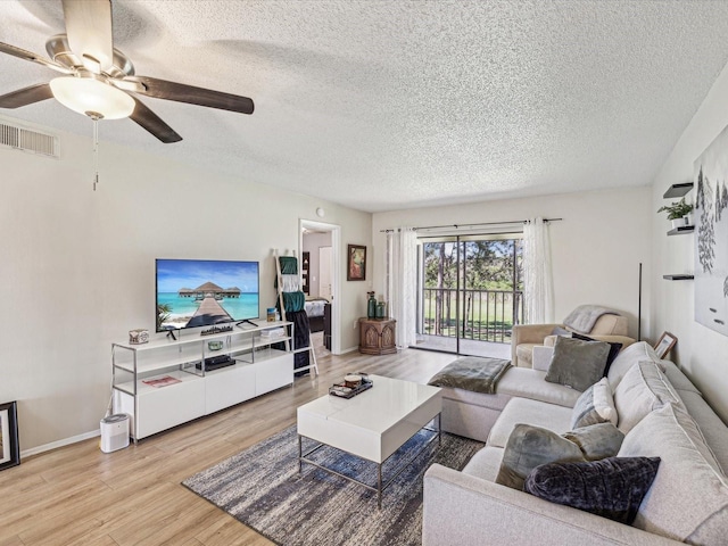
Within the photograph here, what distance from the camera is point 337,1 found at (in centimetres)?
139

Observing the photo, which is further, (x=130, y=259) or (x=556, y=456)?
(x=130, y=259)

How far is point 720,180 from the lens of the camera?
1775 millimetres

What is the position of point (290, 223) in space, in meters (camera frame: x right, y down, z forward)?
(-1.01, -0.68, 4.80)

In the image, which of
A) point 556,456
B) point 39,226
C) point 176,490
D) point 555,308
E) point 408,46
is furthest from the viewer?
point 555,308

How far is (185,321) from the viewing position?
3379mm

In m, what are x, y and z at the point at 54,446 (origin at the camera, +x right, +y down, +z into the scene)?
(-2.40, 1.35, 2.70)

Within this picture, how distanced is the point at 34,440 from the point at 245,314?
1.89m

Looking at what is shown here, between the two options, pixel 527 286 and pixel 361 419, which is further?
pixel 527 286

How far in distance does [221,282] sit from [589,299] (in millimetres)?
4647

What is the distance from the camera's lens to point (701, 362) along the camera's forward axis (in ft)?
7.16

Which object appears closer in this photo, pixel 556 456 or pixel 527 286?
pixel 556 456

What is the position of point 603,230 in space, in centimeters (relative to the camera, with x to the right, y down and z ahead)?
(315, -56, 459)

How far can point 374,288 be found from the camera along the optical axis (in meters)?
6.53

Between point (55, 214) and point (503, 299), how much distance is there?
5.73m

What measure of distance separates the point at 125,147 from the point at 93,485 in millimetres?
2665

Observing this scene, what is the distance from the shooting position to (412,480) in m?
2.28

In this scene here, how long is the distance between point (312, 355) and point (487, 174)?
311 centimetres

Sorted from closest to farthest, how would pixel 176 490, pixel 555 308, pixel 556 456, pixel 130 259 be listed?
pixel 556 456
pixel 176 490
pixel 130 259
pixel 555 308

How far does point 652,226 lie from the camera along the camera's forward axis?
4.21 meters

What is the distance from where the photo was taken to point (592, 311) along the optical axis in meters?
4.21

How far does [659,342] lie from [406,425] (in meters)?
2.60

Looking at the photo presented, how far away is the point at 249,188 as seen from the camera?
4.23 metres
